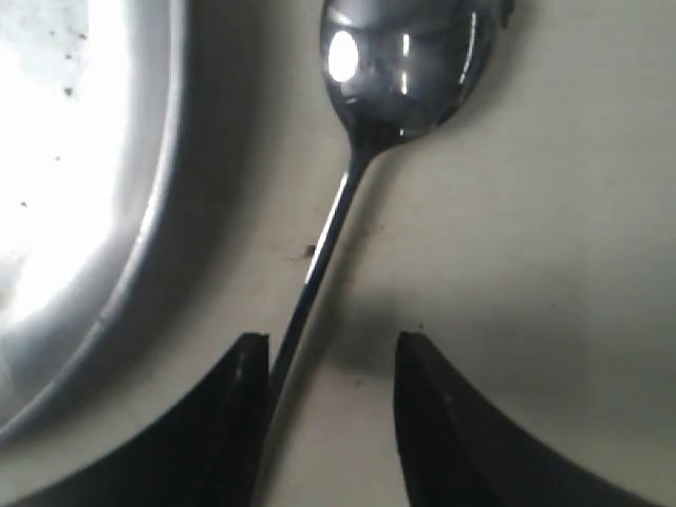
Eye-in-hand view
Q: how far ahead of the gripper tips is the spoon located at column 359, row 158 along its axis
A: 1.5 cm
